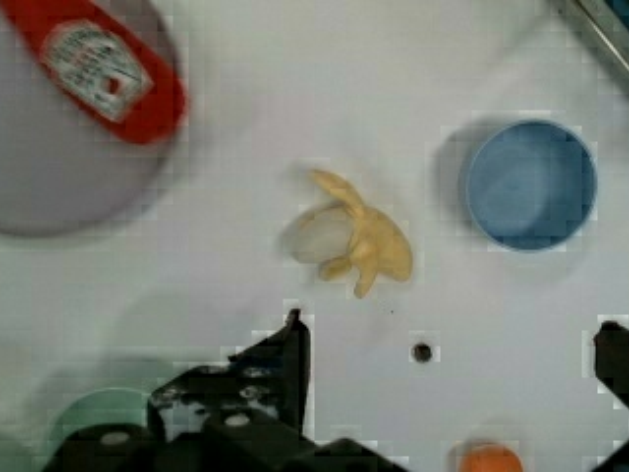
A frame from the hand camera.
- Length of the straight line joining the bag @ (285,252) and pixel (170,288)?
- This photo doesn't show any bag.
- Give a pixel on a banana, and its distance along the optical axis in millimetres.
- (356,240), 523 millimetres
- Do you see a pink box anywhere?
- no
